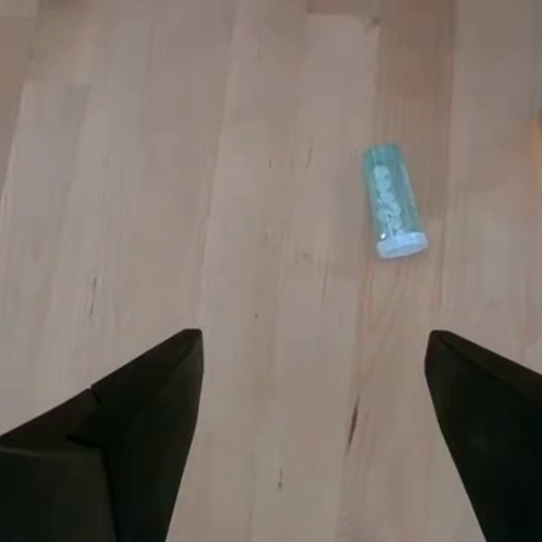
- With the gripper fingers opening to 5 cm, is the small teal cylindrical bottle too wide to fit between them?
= no
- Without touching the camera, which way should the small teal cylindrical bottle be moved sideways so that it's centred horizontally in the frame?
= left
